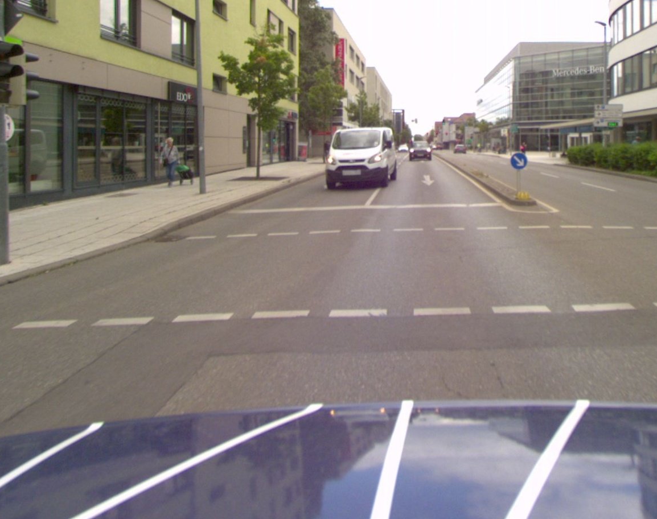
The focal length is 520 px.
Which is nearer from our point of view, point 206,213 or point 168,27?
point 206,213

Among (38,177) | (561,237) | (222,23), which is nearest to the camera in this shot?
(561,237)

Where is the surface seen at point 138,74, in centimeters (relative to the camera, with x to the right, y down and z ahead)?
(-582, -575, 1626)

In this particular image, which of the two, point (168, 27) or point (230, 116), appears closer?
point (168, 27)

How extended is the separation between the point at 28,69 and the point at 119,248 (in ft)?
9.94

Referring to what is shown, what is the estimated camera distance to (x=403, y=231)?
935 cm

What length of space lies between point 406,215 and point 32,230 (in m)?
7.24

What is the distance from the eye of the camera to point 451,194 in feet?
45.9

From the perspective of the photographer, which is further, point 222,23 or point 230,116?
point 230,116

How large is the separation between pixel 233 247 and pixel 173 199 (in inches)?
266

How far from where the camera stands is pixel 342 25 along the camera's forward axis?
174 ft

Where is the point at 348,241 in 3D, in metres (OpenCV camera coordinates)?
(0.37, -0.32, 8.69)

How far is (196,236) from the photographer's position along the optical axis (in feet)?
33.3

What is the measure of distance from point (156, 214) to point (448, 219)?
6.51m

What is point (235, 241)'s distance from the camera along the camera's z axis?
9443 millimetres

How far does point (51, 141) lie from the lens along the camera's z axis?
45.8 feet

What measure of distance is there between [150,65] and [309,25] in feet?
112

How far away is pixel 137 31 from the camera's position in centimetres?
1632

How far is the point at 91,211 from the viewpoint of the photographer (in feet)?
42.8

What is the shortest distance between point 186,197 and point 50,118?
3.84 metres

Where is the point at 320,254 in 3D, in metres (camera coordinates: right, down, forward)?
(-0.07, -0.11, 7.88)

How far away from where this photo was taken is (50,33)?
41.4 feet

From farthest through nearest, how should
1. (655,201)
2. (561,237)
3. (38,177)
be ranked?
(38,177)
(655,201)
(561,237)
